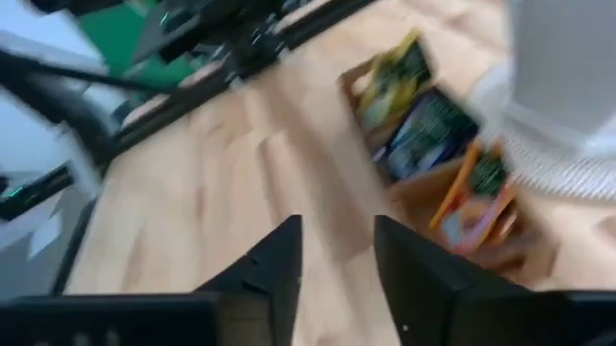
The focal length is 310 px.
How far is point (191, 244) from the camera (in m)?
0.37
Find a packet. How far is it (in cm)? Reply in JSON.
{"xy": [400, 68], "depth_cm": 29.4}
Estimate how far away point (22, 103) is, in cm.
52.2
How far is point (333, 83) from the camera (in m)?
0.46
